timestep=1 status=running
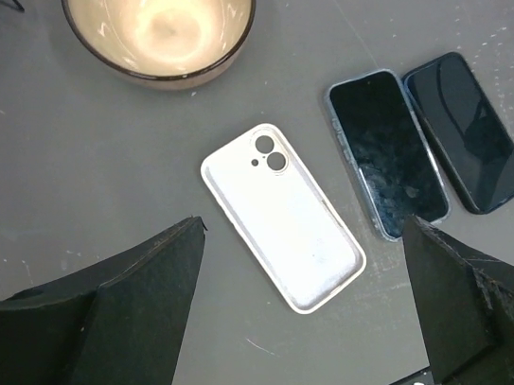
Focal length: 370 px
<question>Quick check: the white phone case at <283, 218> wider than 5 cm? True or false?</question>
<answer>True</answer>
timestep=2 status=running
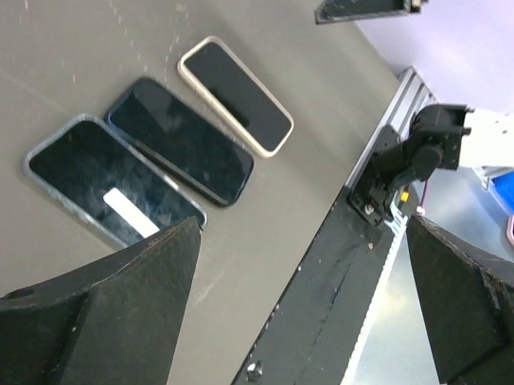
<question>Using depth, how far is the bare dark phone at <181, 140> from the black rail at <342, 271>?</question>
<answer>25.2 cm</answer>
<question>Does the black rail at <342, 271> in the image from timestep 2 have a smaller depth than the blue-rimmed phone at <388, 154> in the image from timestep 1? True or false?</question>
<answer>False</answer>
